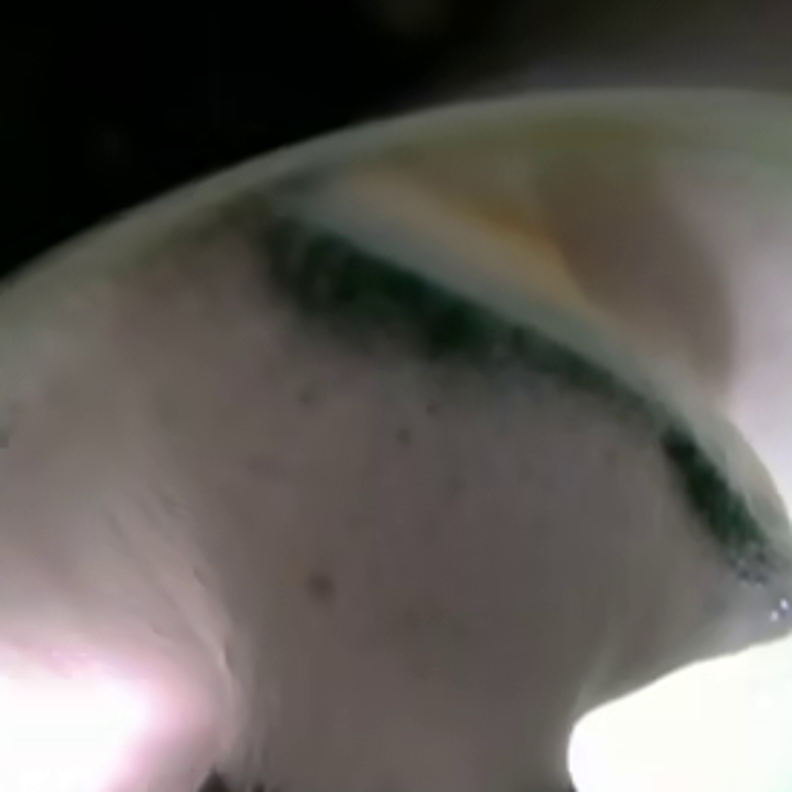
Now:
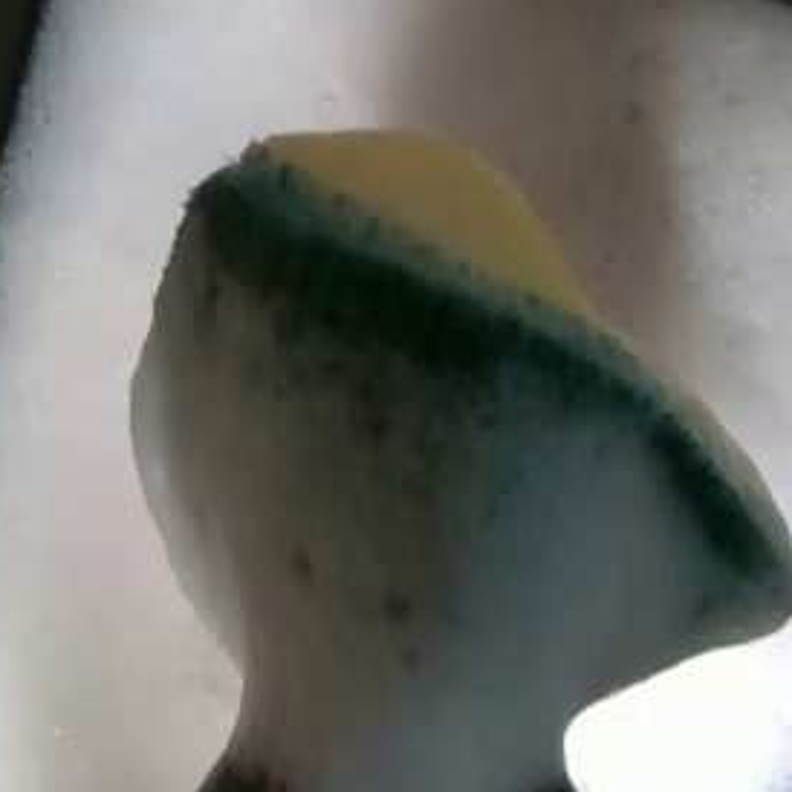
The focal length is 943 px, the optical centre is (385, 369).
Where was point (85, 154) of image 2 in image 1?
out of view
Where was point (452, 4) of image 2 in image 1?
out of view
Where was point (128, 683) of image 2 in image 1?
out of view
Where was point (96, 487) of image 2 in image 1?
out of view
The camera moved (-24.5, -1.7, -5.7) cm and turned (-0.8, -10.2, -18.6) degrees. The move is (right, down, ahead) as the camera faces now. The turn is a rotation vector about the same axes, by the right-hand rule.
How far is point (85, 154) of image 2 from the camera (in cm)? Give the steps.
In image 1: out of view, so can't triangulate
Depth ≈ 15.5 cm
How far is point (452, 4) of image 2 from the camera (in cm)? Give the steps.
In image 1: out of view, so can't triangulate
Depth ≈ 14.3 cm
